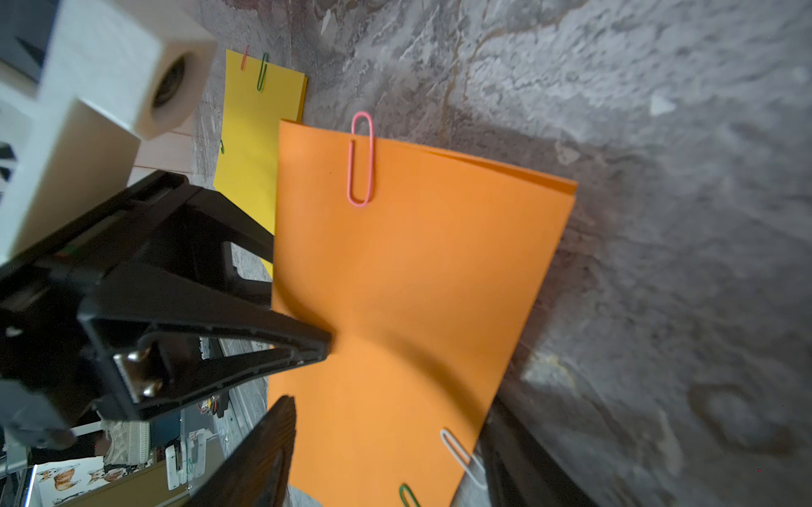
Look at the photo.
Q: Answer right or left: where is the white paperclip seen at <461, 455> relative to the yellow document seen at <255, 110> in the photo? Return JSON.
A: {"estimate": "right"}
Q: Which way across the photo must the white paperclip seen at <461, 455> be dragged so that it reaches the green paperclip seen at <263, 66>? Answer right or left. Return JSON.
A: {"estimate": "left"}
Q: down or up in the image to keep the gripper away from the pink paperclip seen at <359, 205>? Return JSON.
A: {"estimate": "down"}
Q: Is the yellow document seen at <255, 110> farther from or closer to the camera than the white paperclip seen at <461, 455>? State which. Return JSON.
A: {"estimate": "farther"}
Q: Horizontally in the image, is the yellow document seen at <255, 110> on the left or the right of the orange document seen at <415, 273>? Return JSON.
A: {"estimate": "left"}
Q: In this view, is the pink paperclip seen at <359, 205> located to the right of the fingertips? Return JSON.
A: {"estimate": false}
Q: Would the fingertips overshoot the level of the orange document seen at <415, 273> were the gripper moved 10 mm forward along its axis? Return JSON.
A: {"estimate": false}
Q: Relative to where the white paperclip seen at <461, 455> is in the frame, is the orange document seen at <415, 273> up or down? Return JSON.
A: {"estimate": "up"}
